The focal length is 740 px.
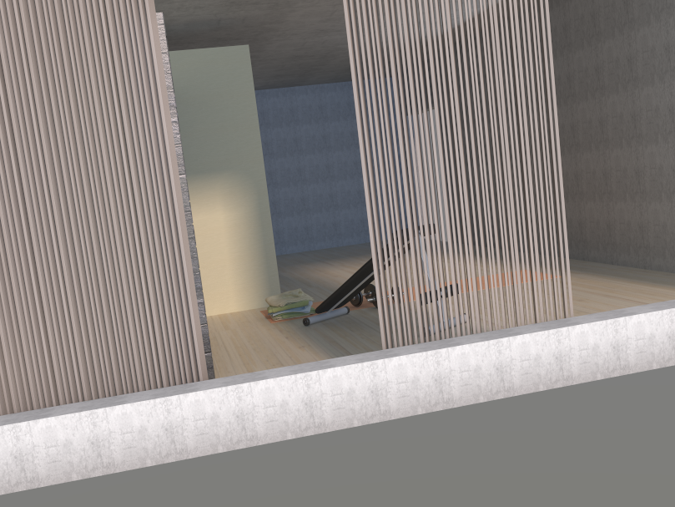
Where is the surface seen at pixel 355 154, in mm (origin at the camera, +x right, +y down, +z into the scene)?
(313, -1704, 12781)

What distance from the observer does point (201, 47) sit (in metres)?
8.16

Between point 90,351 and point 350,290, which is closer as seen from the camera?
point 90,351

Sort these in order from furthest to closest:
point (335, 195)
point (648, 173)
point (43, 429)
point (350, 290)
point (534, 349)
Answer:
point (335, 195) → point (648, 173) → point (350, 290) → point (534, 349) → point (43, 429)

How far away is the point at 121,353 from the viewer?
3538 mm

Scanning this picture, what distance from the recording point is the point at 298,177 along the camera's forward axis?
12.6m

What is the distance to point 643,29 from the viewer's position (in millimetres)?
6461

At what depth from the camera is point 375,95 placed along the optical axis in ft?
12.3

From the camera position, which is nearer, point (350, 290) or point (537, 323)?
point (537, 323)

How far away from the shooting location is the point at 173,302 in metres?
3.58

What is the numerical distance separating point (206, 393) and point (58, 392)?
0.71 metres

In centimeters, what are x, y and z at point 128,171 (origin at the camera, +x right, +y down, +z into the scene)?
(-99, -39, 349)

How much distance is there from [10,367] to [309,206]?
9394mm

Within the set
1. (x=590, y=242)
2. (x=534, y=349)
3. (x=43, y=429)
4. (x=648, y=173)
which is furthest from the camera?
(x=590, y=242)

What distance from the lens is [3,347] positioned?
3.40 m

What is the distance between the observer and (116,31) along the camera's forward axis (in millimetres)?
3448

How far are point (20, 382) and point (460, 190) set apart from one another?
237cm

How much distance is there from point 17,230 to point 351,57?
1799 millimetres

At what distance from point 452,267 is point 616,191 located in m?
3.89

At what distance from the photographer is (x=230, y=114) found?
705cm

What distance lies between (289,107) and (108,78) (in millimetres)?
9160

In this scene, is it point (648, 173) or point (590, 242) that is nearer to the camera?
point (648, 173)

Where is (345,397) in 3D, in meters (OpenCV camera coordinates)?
(0.04, 0.70, 3.59)
